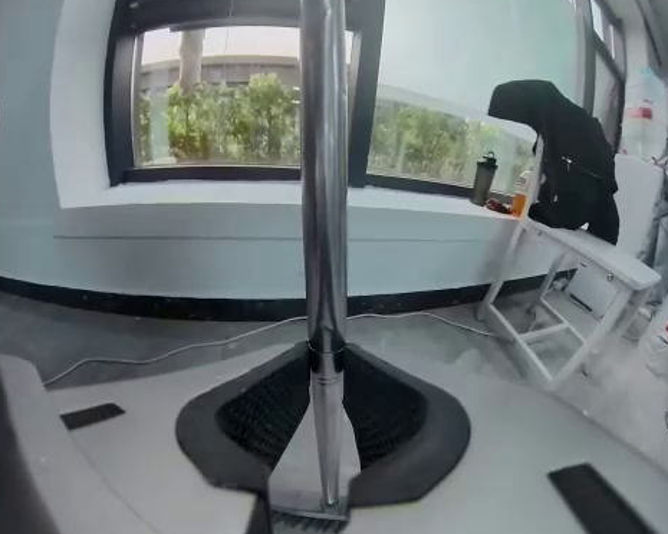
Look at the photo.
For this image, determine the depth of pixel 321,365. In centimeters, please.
11.2cm.
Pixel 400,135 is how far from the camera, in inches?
The depth is 30.7in.
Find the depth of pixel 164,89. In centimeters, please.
Somewhere near 52.6cm.
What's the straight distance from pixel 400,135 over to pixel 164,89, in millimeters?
Around 963mm.
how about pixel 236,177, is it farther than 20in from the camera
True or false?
true
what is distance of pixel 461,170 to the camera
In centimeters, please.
Around 89.3cm.
